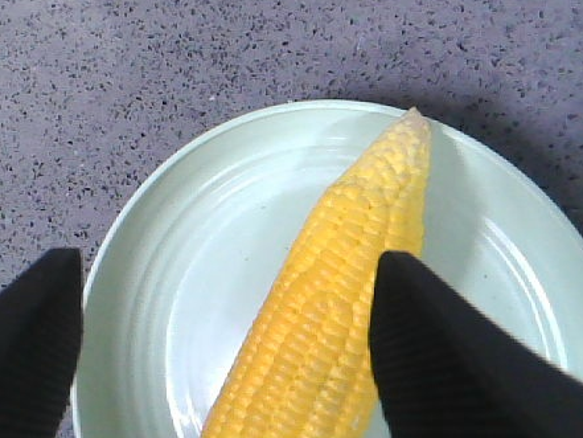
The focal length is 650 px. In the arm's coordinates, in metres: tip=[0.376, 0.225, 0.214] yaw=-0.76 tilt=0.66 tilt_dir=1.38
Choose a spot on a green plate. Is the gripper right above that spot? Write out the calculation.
Green plate: at (192, 254)
Where the gripper would land: (338, 283)
Error right in the image ≈ -0.067 m
Error up in the image ≈ 0.008 m
Image right, in the arm's axes = (cos(yaw), sin(yaw)) = (cos(-0.76), sin(-0.76)) = (0.725, -0.689)
Image up, in the arm's axes = (-sin(yaw), cos(yaw)) = (0.689, 0.725)
Move = error right × image right + error up × image up = -0.067 × (0.725, -0.689) + 0.008 × (0.689, 0.725) = (-0.043, 0.052) m
New position = tip + move = (0.376, 0.225) + (-0.043, 0.052) = (0.333, 0.277) m
Distance to move = √((-0.043)² + 0.052²) = 0.067 m
Lined up (within 0.02 m)? 0.067 ≥ 0.02, so no
